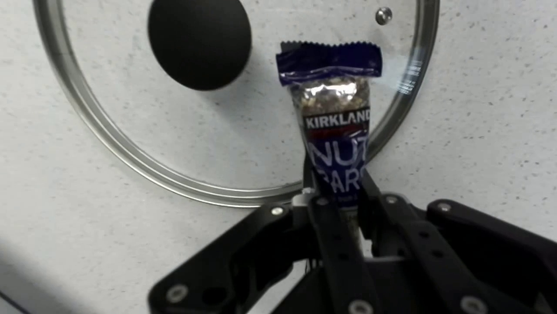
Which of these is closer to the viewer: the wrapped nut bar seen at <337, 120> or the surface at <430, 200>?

wrapped nut bar seen at <337, 120>

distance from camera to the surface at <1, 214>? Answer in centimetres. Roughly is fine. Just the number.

34

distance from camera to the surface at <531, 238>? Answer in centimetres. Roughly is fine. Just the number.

10

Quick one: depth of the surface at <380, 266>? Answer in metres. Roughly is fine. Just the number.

0.10

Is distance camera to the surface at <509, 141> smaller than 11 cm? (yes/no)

no

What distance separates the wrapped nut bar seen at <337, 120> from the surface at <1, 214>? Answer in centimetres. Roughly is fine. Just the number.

38

